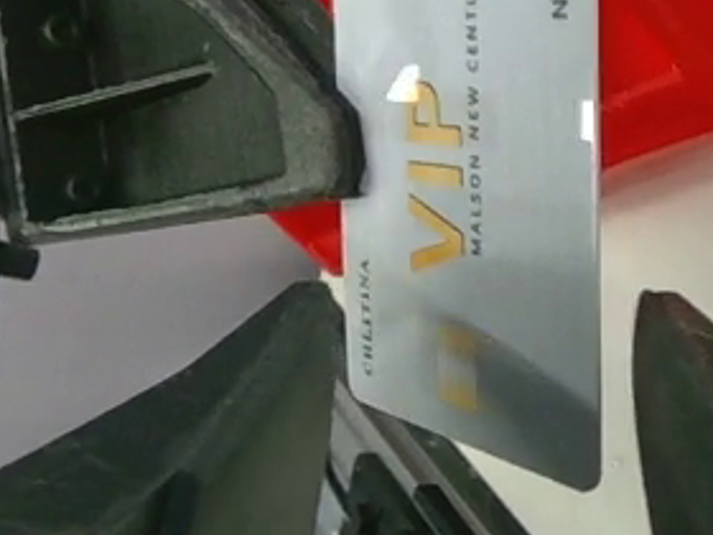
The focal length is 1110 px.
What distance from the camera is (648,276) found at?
430 millimetres

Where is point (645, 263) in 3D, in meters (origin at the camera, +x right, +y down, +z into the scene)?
(0.115, -0.001, 0.431)

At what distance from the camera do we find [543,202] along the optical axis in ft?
0.44

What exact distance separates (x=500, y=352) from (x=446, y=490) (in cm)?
44.2

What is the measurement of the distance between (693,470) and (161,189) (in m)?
0.12

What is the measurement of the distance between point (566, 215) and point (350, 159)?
42mm

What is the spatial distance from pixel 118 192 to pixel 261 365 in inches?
4.10

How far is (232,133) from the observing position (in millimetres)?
179

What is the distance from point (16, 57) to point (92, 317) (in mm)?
597

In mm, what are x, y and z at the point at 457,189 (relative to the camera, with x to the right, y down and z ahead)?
(14, -10, 146)

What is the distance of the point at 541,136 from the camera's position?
13.2cm

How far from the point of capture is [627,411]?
1.429 ft

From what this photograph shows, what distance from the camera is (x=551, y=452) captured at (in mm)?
139

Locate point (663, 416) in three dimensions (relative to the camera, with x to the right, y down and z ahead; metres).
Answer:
(0.034, 0.016, 0.119)

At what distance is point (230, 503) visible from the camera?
0.305 feet

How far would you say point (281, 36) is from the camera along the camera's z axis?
0.17 metres

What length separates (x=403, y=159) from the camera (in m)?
0.15
